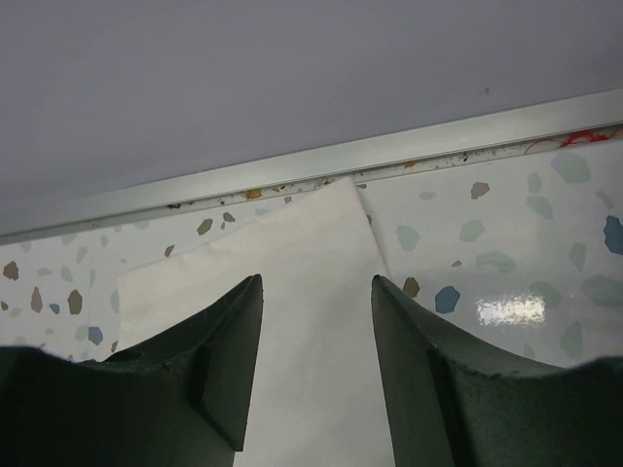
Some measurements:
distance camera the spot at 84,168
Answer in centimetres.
28.8 cm

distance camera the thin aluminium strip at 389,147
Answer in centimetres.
23.1 cm

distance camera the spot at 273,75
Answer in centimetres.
22.3 cm

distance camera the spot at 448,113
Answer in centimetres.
22.6 cm

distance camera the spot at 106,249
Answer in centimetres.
28.7 cm

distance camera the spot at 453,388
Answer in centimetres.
6.1 cm

